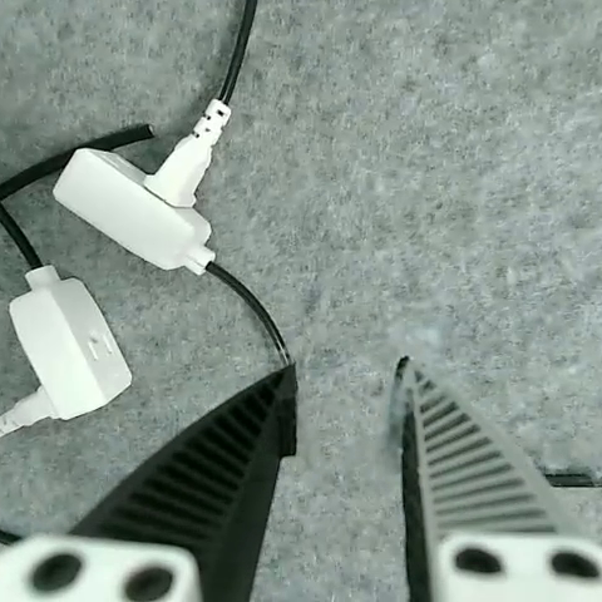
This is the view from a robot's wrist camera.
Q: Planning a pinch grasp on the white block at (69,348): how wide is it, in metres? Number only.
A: 0.030
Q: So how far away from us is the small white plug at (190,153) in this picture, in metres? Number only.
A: 0.191
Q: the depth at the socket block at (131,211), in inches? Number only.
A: 7.4
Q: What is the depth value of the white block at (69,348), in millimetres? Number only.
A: 203
